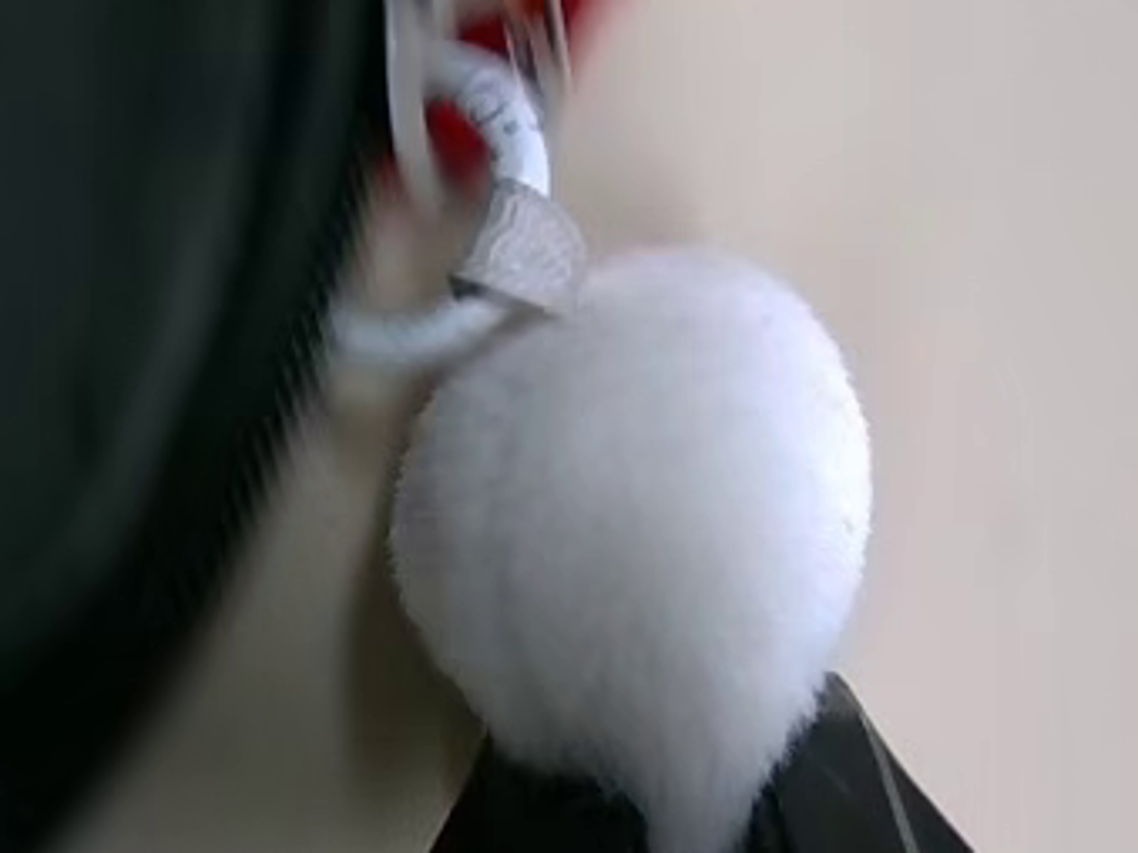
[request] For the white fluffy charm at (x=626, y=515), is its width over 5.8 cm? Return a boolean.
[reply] False
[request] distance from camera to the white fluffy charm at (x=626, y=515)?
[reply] Roughly 7.0 cm
